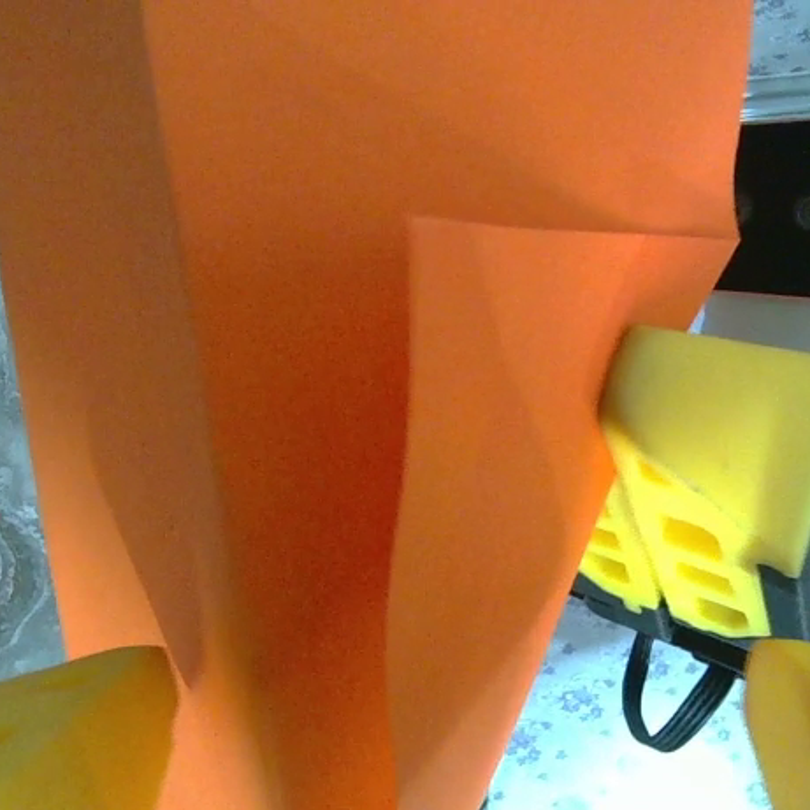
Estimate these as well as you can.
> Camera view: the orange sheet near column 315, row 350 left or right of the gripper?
Left.
